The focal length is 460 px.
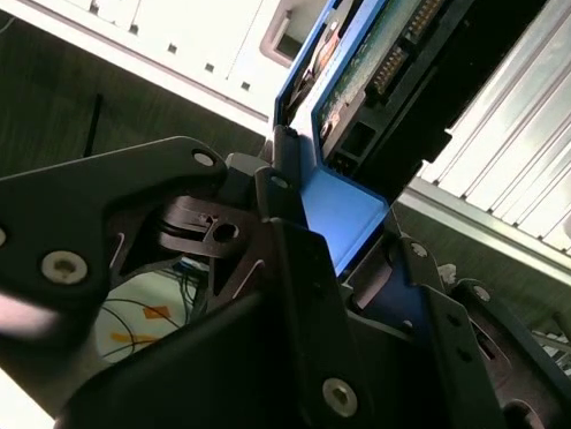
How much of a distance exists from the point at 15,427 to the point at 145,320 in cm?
154.8

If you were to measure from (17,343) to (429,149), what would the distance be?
0.342ft

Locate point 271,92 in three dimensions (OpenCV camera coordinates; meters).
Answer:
(-0.015, -0.125, 0.469)

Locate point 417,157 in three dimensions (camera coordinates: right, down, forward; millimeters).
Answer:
(37, -16, 126)

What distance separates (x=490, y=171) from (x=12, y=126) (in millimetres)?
1398

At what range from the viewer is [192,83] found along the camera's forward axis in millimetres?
467

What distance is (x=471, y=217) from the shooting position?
536mm

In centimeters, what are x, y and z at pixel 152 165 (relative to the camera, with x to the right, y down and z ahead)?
(-2.9, -1.1, 9.9)

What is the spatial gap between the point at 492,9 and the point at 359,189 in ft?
0.179

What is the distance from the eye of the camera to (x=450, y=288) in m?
0.126

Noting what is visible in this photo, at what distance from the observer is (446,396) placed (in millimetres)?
79

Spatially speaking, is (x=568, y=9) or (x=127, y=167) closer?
(x=127, y=167)

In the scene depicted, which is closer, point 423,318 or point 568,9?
point 423,318

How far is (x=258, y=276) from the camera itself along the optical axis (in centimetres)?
9.4

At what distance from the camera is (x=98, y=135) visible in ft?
4.530

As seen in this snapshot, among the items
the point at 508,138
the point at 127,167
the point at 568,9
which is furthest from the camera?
the point at 508,138

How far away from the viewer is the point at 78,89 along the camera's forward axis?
1.310 m

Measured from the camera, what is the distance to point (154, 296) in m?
1.472

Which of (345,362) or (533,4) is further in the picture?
(533,4)

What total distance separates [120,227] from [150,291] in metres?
1.451

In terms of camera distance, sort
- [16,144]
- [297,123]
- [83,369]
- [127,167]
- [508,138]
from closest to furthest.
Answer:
[83,369], [127,167], [297,123], [508,138], [16,144]

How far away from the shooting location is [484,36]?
10.8cm

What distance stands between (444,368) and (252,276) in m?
0.042
